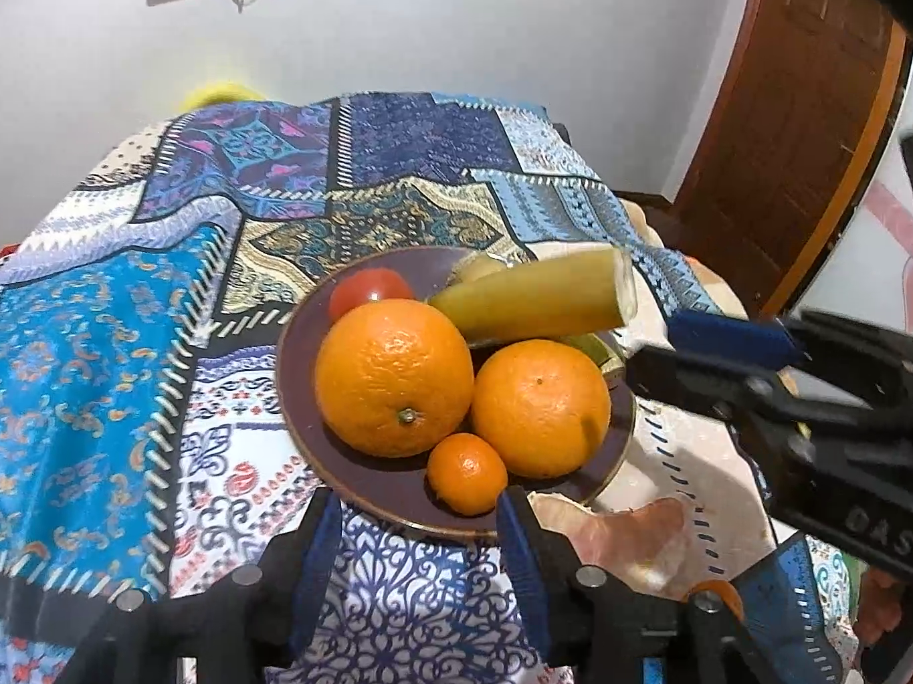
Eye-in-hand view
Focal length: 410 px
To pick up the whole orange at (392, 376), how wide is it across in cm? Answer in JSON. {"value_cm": 6.4}
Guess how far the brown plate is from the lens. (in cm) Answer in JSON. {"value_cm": 17.1}
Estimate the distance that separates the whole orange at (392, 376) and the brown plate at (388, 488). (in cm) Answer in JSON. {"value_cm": 5.1}
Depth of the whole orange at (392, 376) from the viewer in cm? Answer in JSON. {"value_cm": 15.1}
